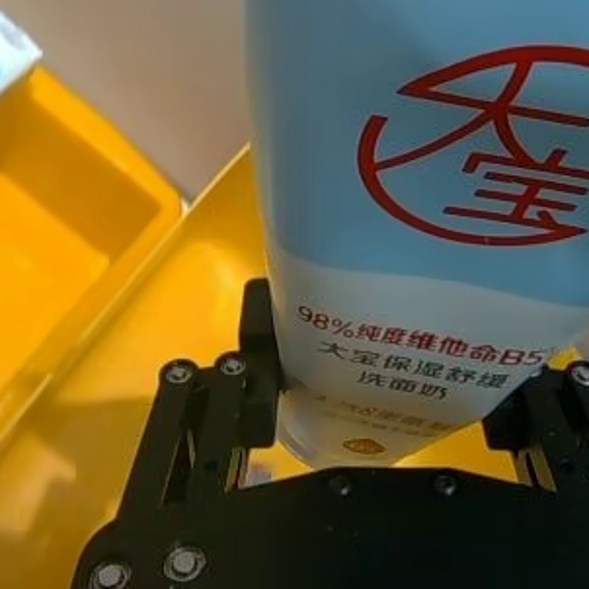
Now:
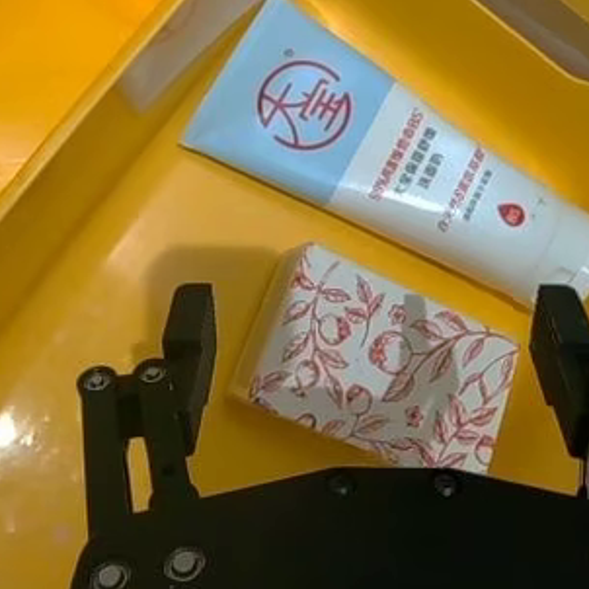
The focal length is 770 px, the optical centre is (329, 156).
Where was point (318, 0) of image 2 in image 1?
[222, 256]
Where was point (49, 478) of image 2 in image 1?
out of view
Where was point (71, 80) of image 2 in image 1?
[10, 320]
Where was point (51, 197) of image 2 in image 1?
[27, 423]
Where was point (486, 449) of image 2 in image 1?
out of view
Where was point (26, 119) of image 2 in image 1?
out of view
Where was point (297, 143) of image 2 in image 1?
hidden
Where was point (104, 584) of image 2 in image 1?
on the gripper
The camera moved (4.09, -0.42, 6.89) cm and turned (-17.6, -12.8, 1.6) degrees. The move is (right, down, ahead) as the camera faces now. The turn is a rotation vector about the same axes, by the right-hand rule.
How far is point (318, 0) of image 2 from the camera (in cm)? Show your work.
In image 1: (222, 256)
Lens distortion: small
Without the rotation = (222, 256) rotated by (17.6, 12.8, -1.6) degrees = (396, 17)
Parallax in x = 396 - 318 = 78 px
Pixels from centre = 396 - 329 = 67 px
Depth = (focal length * move right - pixels from centre * move ahead) / parallax = (770 * 4.09 - 67 * 6.89) / 78 = (3149.3 - 461.63) / 78 = 2687.67 / 78 = 34.5 cm
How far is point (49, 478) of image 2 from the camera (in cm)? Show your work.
In image 1: out of view, so can't triangulate
Estimated depth: about 27.7 cm
